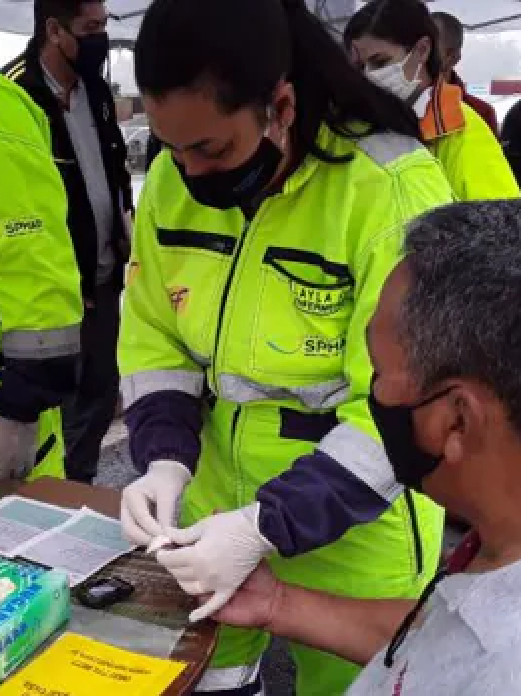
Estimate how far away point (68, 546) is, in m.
1.561
